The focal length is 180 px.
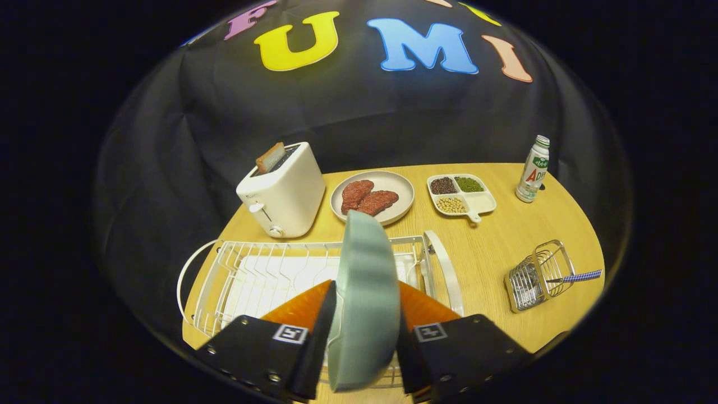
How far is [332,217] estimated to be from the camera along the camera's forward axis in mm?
423

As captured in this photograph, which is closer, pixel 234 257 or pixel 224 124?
pixel 234 257

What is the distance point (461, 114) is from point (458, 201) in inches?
15.98

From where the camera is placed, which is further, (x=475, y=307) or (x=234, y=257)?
(x=234, y=257)

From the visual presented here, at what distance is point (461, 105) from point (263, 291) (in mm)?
816

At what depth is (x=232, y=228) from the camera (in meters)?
0.46

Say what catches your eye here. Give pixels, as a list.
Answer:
- upright plate (365, 292)

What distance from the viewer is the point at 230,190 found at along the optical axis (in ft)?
2.39

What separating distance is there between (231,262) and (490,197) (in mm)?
645

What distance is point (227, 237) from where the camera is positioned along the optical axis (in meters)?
0.43

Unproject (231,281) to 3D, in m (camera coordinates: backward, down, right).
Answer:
(-0.301, 0.186, -0.299)

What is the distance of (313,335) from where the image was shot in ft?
0.22

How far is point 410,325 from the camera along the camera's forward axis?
3.04 inches

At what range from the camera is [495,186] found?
41.2 centimetres

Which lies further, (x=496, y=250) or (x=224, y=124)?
(x=224, y=124)

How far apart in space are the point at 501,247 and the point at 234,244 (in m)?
0.52

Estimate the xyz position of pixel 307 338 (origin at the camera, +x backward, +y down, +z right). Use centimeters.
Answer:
(-6.2, 6.9, -2.7)

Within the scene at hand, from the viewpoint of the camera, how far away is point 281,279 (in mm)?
298
